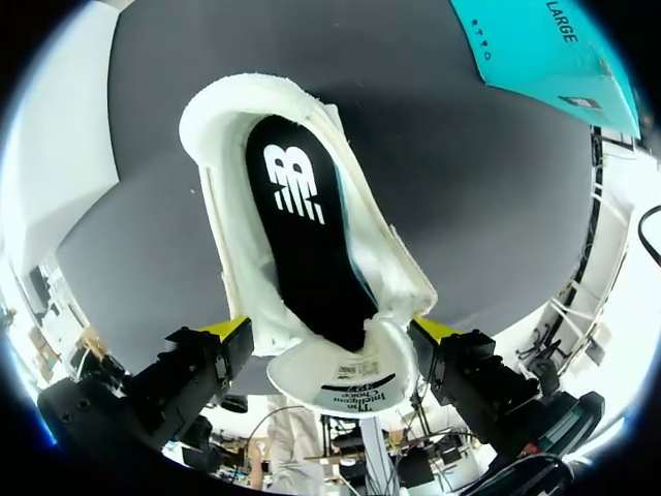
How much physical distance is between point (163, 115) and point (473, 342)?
276 millimetres

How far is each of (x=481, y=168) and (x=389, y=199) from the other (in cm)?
11.1

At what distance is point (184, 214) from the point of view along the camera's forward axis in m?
0.18

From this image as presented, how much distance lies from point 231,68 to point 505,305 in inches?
18.61

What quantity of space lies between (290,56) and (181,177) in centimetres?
14.5

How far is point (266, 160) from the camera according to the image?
0.398ft

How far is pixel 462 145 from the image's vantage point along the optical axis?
0.550ft

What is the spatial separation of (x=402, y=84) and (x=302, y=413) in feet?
6.71

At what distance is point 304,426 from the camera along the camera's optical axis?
1.41 meters

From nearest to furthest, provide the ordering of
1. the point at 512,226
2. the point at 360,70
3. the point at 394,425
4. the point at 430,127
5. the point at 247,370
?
the point at 360,70 → the point at 430,127 → the point at 512,226 → the point at 247,370 → the point at 394,425

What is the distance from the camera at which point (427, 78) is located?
0.462ft

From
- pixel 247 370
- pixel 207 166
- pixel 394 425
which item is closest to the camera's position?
pixel 207 166

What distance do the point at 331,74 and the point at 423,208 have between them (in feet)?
0.48

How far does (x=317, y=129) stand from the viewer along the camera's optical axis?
0.08 meters

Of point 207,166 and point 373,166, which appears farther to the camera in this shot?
point 373,166

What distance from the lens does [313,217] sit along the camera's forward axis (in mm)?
138

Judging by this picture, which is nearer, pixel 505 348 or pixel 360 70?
pixel 360 70

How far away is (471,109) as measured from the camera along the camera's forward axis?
5.98 inches

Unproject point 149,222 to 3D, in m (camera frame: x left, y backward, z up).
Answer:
(0.197, -0.176, 0.022)

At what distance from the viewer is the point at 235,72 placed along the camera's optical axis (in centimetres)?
13.1

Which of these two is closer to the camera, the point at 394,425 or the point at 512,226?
the point at 512,226

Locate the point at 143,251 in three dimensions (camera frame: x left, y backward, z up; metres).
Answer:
(0.223, -0.189, -0.010)

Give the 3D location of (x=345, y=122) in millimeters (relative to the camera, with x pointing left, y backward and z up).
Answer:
(-12, -158, 97)
